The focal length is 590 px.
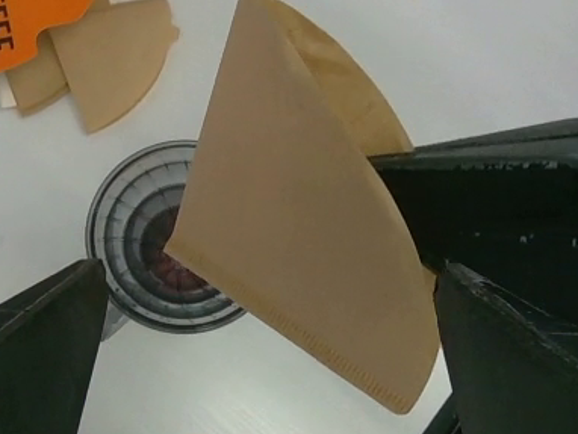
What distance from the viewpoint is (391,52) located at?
1.983 ft

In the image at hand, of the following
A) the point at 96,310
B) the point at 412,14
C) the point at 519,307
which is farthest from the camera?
the point at 412,14

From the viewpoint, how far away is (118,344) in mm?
492

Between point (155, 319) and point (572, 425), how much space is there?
25.3cm

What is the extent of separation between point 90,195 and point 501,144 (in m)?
0.417

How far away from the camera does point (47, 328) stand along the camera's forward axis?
11.0 cm

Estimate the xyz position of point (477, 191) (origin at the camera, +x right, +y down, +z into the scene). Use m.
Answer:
(0.052, -0.007, 0.167)

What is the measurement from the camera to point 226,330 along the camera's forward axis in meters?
0.513

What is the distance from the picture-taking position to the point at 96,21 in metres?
0.535

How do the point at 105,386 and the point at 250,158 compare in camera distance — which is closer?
the point at 250,158

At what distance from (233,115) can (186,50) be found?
407mm

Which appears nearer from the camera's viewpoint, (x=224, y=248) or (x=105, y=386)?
(x=224, y=248)

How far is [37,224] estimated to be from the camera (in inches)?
19.70

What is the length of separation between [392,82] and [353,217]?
44.6cm

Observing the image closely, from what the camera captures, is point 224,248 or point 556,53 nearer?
point 224,248

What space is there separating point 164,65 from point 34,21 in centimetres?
12.2

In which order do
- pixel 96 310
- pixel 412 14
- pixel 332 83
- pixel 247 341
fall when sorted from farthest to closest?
pixel 412 14
pixel 247 341
pixel 332 83
pixel 96 310

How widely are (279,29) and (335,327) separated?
97mm

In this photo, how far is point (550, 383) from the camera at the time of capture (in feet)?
0.293

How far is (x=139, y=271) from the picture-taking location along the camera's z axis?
1.123 ft

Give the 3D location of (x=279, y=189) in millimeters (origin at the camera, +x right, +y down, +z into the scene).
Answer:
(-3, -9, 187)

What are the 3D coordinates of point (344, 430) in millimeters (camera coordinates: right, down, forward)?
(47, 184, 515)

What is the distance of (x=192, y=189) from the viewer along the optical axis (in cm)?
20.0
